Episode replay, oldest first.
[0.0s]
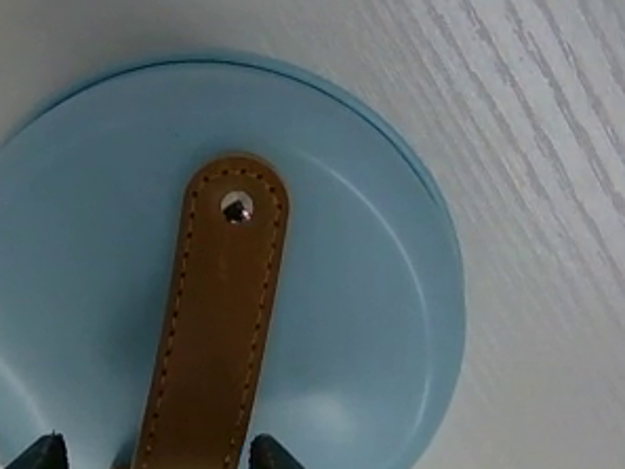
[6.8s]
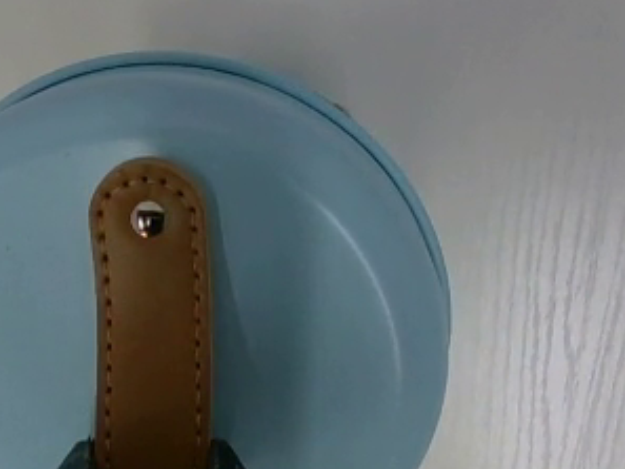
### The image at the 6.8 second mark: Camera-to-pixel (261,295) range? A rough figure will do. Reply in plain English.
Roughly 15 cm from the viewpoint.

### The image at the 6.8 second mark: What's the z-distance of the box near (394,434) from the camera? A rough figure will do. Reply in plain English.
It's 16 cm away.

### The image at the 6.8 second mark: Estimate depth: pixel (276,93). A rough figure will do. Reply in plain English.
Pixel (276,93) sits about 14 cm away.

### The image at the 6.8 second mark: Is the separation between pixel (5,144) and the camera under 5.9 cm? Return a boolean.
False

